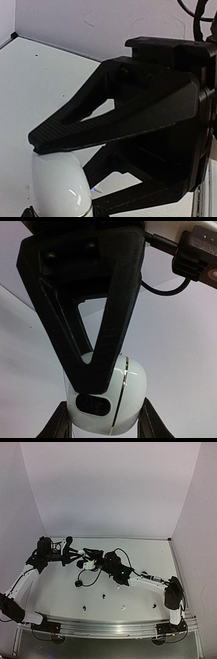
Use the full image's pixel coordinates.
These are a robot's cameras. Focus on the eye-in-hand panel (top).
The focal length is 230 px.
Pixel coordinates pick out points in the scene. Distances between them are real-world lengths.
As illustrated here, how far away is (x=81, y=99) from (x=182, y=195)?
8.9cm

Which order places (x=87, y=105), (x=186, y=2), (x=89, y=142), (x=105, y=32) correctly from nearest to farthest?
(x=89, y=142) < (x=87, y=105) < (x=186, y=2) < (x=105, y=32)

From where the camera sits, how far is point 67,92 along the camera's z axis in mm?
671

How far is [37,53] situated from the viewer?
78.6 cm

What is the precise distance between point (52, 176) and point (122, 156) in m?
0.086

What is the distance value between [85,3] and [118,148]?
69.7 cm

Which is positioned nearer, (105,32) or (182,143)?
(182,143)

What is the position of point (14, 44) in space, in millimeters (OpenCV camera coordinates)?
(-344, -240, 800)

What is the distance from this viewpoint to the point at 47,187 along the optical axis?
3.03 inches

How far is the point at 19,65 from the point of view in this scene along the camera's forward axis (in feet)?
2.331

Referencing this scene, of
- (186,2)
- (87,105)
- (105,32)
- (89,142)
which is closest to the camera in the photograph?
(89,142)

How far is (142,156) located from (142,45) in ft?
0.240

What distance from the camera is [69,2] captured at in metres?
0.750

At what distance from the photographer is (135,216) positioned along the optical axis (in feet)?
1.473

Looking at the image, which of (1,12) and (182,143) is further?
(1,12)

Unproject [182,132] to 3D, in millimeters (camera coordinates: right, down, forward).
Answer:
(43, 14, 132)

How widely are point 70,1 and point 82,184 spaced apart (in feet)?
2.571

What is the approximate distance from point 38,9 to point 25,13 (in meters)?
0.061

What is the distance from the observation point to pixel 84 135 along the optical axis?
9.7cm

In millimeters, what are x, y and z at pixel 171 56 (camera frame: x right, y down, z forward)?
(36, -28, 126)

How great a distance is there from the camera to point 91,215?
0.082m

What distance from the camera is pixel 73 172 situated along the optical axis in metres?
0.084

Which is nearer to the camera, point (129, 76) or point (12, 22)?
point (129, 76)
